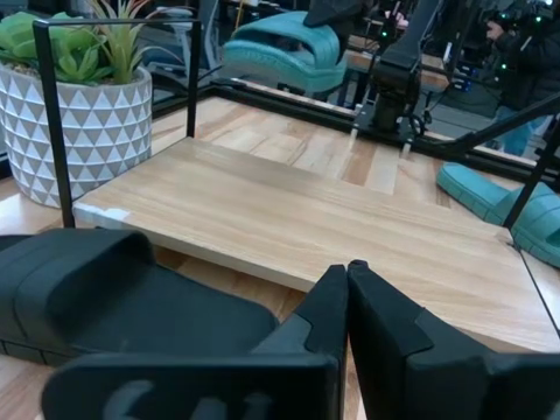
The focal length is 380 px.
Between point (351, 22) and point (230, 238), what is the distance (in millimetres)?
301

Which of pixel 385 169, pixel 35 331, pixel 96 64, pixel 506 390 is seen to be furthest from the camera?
pixel 385 169

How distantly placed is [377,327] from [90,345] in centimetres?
21.8

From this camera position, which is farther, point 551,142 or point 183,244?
point 551,142

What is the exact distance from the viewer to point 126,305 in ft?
0.867

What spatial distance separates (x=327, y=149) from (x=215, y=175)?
0.992 feet

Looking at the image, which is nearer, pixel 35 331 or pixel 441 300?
pixel 35 331

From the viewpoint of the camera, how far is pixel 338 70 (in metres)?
0.438

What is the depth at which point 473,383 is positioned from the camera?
38mm

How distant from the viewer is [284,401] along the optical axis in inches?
1.42

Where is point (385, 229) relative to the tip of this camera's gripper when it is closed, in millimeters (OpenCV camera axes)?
(88, -1, 267)

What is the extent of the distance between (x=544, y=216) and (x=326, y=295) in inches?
19.69

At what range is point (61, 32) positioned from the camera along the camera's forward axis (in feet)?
1.125

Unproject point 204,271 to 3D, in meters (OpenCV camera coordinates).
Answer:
(-0.067, 0.055, 0.344)

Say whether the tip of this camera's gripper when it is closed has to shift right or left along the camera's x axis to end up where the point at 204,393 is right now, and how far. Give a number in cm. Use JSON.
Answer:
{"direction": "left", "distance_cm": 2.6}

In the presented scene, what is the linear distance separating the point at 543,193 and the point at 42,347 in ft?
1.869

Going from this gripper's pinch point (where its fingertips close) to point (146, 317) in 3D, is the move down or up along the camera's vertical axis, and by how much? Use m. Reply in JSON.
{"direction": "down", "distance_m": 0.052}

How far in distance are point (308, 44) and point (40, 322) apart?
32.2 centimetres

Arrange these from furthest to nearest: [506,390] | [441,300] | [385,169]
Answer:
[385,169] > [441,300] > [506,390]

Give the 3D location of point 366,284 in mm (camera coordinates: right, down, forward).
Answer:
(20, 17, 87)

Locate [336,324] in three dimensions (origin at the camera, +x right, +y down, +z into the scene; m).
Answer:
(0.010, 0.021, 0.067)

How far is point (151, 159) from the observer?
16.32 inches

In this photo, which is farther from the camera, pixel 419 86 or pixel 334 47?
pixel 419 86

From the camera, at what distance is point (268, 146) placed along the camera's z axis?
0.628m

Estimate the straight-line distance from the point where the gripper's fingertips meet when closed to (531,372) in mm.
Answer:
76

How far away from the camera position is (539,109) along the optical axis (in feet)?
2.103

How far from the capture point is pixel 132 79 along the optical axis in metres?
0.385
